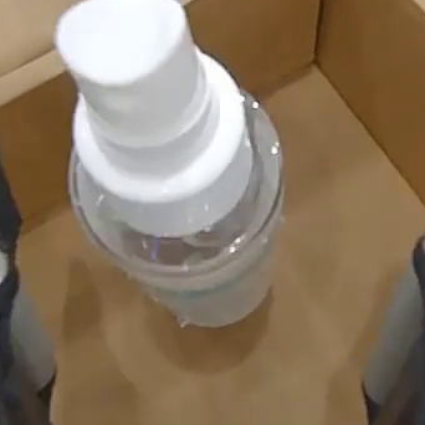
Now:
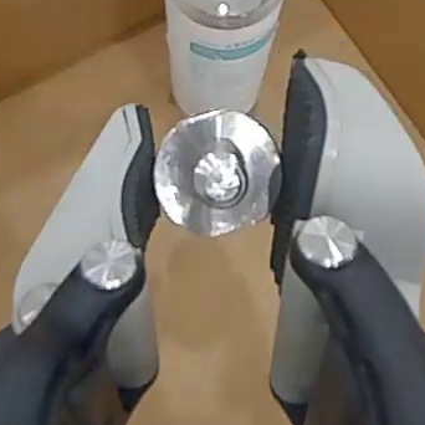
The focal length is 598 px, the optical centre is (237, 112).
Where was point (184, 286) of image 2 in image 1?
out of view
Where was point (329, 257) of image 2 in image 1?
moved
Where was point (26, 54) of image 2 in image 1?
out of view
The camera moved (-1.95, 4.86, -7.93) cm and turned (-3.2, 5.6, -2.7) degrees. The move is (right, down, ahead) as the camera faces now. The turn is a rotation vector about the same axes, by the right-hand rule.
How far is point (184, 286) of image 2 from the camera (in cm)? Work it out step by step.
In image 1: out of view, so can't triangulate
Depth ≈ 24.3 cm
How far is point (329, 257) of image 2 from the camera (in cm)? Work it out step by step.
In image 1: it moved, so can't triangulate
Depth ≈ 8.8 cm
